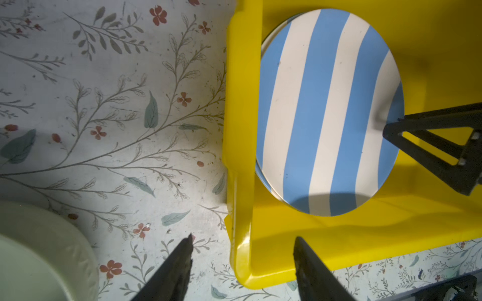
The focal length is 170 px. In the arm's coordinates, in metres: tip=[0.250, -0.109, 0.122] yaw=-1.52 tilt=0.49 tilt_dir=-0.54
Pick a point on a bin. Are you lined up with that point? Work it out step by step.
Bin: pixel (415, 216)
Where the gripper would land: (232, 232)
Gap right in the image ≈ 0.244 m
Gap up in the image ≈ -0.035 m (measured in the arm's xy plane; from this camera angle, the point appears above the landing spot)
Image right, in the arm's axes = (cos(yaw), sin(yaw)) = (cos(-1.52), sin(-1.52)) = (0.051, -0.999)
Image up, in the arm's axes = (-sin(yaw), cos(yaw)) = (0.999, 0.051)
Move = gap right * image right + gap up * image up = 0.244 * (0.051, -0.999) + (-0.035) * (0.999, 0.051) = (-0.023, -0.246) m
New position = tip + move = (0.250, -0.109) + (-0.023, -0.246) = (0.227, -0.355) m
Length of the move = sqrt((-0.023)^2 + (-0.246)^2) = 0.247 m
Lined up (within 0.02 m)? 0.247 >= 0.02, so no
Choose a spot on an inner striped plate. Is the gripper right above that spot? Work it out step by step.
Inner striped plate: pixel (332, 93)
Where the gripper would land: (232, 232)
Gap right in the image ≈ 0.123 m
Gap up in the image ≈ 0.102 m
Image right, in the arm's axes = (cos(yaw), sin(yaw)) = (cos(-1.52), sin(-1.52)) = (0.051, -0.999)
Image up, in the arm's axes = (-sin(yaw), cos(yaw)) = (0.999, 0.051)
Move = gap right * image right + gap up * image up = 0.123 * (0.051, -0.999) + 0.102 * (0.999, 0.051) = (0.108, -0.118) m
New position = tip + move = (0.250, -0.109) + (0.108, -0.118) = (0.358, -0.227) m
Length of the move = sqrt(0.108^2 + (-0.118)^2) = 0.160 m
Lined up (within 0.02 m)? 0.160 >= 0.02, so no
